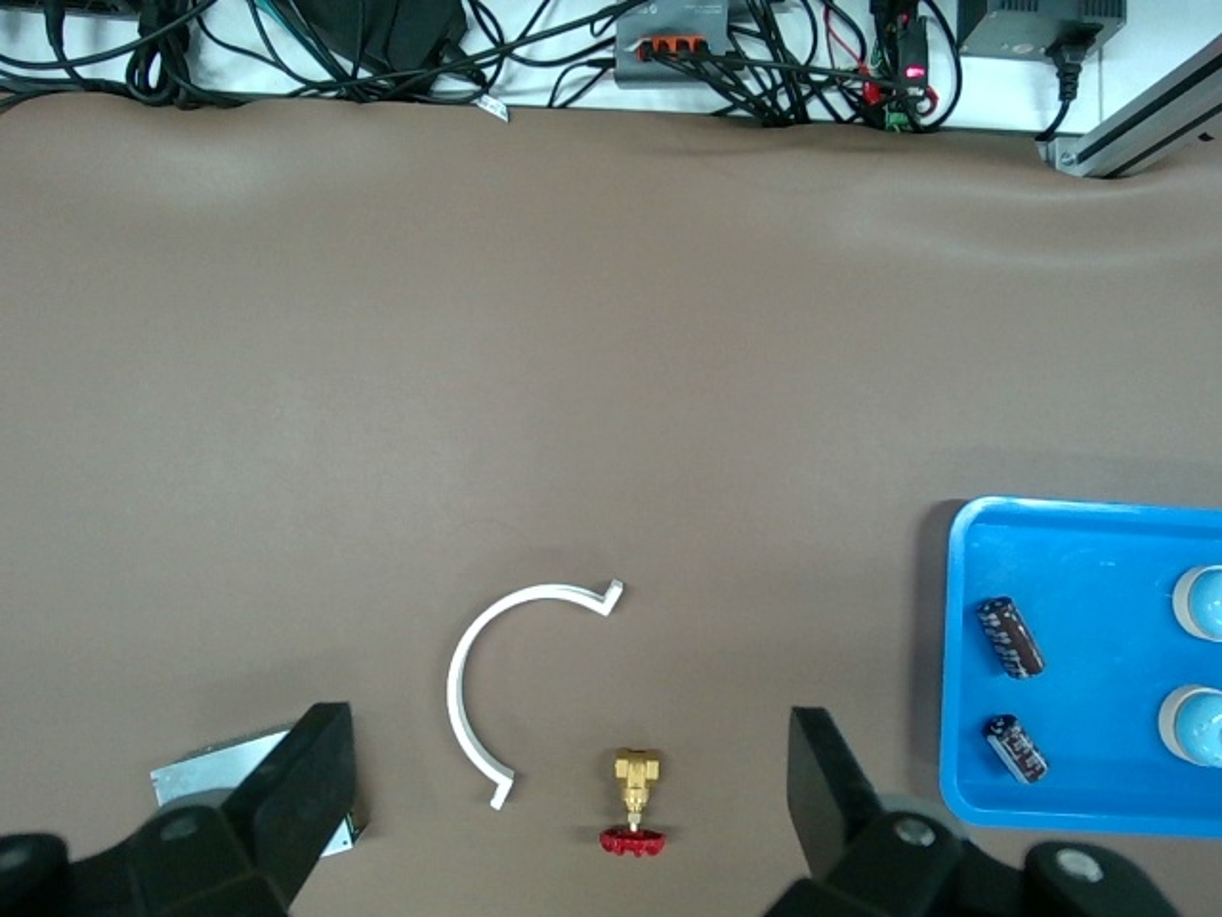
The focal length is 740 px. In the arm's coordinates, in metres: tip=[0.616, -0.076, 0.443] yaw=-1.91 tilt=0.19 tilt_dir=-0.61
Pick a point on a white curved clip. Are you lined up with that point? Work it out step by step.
White curved clip: pixel (566, 593)
Spot straight below the gripper: (578, 598)
Offset right in the picture: about -0.010 m
Offset up in the picture: about 0.004 m
Picture right, in the arm's axes = (cos(yaw), sin(yaw)) = (cos(-1.91), sin(-1.91)) = (-0.333, -0.943)
Picture up, in the arm's axes = (-sin(yaw), cos(yaw)) = (0.943, -0.333)
Move = offset right * picture right + offset up * picture up = -0.010 * (-0.333, -0.943) + 0.004 * (0.943, -0.333) = (0.007, 0.008) m
Goal = tip + move = (0.616, -0.076) + (0.007, 0.008) = (0.623, -0.068) m
Distance to move = sqrt(0.007^2 + 0.008^2) = 0.011 m
Lined up (within 0.02 m)? 0.011 < 0.02, so yes
